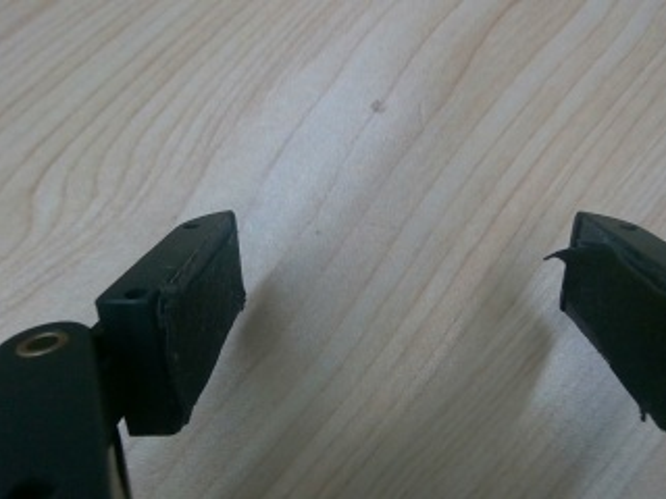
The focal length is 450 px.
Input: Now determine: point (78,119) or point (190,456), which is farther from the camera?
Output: Point (78,119)
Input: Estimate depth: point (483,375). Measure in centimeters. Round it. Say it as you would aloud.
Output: Ten centimetres
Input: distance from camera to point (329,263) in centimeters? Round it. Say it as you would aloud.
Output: Eleven centimetres
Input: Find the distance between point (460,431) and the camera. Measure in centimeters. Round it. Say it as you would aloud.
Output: Ten centimetres
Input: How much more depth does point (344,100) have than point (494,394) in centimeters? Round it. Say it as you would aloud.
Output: Three centimetres
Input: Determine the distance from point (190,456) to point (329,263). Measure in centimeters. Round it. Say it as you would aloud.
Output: Five centimetres
